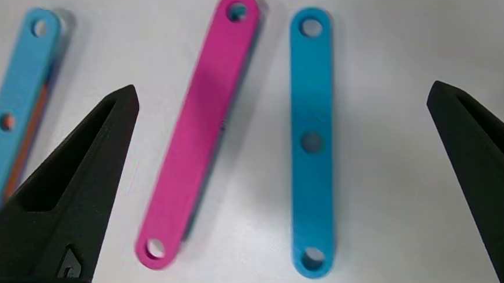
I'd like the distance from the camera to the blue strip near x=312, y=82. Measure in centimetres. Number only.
16.2

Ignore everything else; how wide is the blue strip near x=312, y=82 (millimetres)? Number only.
17

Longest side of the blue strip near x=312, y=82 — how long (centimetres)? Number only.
11.5

